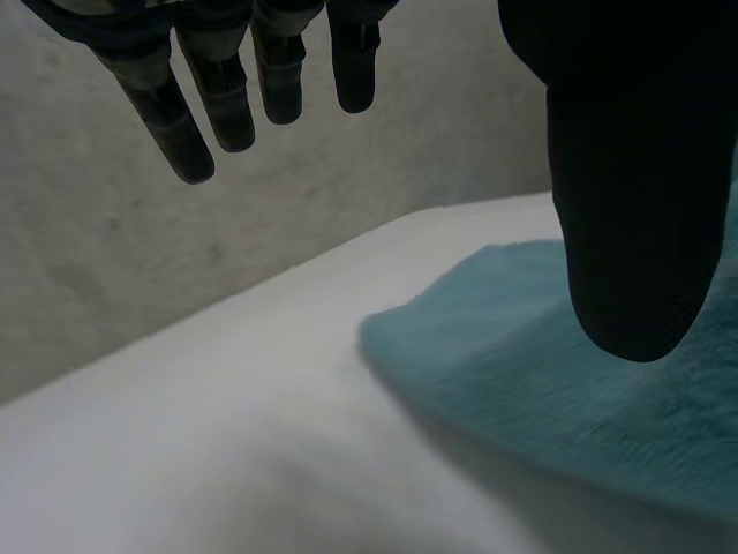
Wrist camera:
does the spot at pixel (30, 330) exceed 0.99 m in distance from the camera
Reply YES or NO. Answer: NO
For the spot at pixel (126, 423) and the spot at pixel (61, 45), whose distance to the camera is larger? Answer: the spot at pixel (61, 45)
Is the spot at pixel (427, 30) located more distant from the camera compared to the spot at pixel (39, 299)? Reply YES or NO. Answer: YES
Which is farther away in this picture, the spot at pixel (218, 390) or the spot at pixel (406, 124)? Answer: the spot at pixel (406, 124)
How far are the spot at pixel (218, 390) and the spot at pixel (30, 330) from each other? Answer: 0.298 m
